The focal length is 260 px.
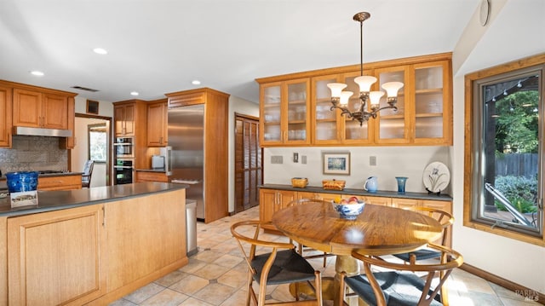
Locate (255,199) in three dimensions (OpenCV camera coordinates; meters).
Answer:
(-0.42, 1.10, 6.21)

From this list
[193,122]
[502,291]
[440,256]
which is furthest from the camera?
[193,122]

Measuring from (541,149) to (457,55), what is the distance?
3.97 feet

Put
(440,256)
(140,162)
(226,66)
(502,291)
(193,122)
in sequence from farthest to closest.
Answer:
(140,162), (193,122), (226,66), (502,291), (440,256)

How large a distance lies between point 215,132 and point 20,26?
2.87 meters

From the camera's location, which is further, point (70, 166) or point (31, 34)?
point (70, 166)

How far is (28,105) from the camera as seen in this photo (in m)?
4.50

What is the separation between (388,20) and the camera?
235 centimetres

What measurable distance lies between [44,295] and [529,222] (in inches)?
160

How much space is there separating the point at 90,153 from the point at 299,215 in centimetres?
723

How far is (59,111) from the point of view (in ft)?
16.0

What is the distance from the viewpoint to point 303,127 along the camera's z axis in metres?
3.94

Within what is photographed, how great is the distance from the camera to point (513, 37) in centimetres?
198

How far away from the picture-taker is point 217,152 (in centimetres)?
495

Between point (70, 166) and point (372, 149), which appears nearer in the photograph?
point (372, 149)

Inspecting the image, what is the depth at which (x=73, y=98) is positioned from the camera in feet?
16.8

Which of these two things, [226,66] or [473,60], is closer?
[473,60]

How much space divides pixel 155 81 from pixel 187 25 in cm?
217

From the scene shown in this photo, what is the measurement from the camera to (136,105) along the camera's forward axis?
574cm

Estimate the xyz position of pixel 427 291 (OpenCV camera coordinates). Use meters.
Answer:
(0.79, 0.70, 1.32)

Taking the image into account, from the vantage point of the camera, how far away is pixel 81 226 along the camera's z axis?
203cm

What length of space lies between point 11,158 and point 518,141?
7.33 meters

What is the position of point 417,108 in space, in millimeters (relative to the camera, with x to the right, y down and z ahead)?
(1854, -566, 3322)
